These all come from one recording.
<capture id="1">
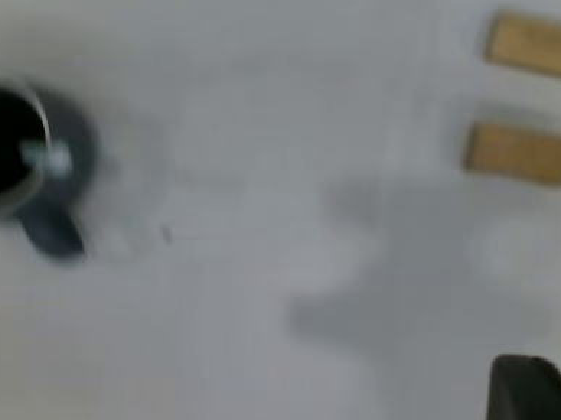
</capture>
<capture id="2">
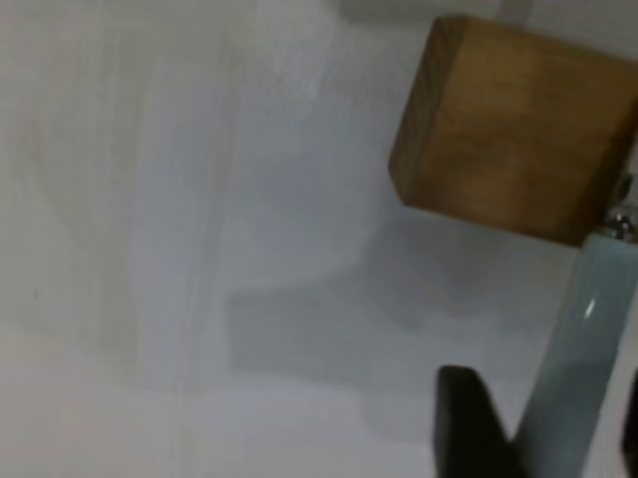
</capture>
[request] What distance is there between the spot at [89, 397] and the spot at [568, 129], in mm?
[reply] 128
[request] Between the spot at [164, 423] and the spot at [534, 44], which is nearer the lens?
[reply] spot at [534, 44]
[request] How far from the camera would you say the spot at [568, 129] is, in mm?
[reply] 106
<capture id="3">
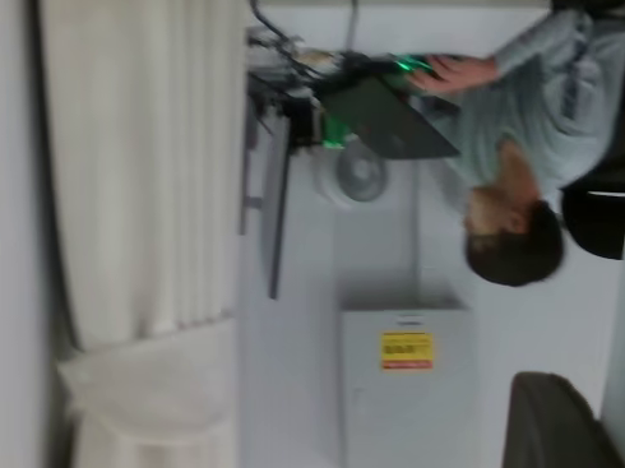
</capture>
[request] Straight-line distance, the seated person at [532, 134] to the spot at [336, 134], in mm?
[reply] 592
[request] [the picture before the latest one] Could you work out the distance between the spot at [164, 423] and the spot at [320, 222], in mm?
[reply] 68
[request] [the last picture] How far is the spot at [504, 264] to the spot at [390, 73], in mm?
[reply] 666
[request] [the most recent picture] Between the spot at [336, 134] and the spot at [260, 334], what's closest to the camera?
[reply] spot at [336, 134]
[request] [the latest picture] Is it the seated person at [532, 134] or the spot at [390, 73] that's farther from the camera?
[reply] seated person at [532, 134]
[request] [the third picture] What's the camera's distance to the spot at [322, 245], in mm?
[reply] 3498
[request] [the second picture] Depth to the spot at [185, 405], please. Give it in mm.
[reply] 158
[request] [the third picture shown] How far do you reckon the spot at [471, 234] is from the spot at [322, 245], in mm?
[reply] 1429
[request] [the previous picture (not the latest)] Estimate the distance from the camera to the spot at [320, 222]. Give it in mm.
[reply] 141
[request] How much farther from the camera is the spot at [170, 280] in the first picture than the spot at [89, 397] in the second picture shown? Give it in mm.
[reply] 409
